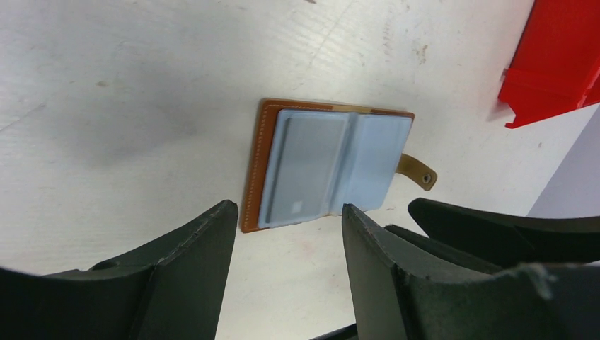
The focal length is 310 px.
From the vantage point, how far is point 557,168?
0.653m

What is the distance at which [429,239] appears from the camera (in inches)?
6.76

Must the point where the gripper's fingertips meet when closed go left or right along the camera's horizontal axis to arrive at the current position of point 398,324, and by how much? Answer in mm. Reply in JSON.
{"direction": "right", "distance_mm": 27}

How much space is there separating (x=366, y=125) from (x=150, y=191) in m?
0.166

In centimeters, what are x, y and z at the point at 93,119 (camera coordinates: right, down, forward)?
(-10.3, -2.8, 15.3)

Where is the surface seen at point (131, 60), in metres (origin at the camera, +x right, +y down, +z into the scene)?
(-0.083, -0.056, 0.150)

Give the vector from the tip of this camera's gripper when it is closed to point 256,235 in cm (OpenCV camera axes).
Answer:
(-2.9, 3.4, 10.3)

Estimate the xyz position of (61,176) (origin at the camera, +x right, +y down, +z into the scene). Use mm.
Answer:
(-123, 1, 157)

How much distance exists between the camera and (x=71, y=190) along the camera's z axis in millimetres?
163

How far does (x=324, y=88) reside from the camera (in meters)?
0.221

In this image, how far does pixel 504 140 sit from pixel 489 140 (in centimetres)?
4.5

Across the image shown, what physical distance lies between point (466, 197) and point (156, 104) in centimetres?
43.7

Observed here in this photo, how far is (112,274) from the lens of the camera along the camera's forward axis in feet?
0.200

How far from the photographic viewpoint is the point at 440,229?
8.31 inches

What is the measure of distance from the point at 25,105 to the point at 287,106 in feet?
0.448

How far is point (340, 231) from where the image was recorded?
315mm

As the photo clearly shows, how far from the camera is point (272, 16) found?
6.97 inches

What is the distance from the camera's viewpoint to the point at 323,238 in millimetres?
305

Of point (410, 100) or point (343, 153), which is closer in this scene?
point (343, 153)

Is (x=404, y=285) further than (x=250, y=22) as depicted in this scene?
No

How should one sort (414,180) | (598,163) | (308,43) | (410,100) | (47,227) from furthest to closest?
(598,163)
(414,180)
(410,100)
(308,43)
(47,227)

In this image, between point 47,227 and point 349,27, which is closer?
point 47,227

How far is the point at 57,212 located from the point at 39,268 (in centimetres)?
3.9

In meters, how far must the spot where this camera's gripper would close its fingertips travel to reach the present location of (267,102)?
0.081

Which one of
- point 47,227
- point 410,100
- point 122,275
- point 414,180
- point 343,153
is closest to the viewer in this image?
point 122,275

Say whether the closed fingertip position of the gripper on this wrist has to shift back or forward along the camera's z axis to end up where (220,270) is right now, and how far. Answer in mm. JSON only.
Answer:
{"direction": "back", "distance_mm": 27}

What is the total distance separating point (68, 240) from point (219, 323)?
0.156 m
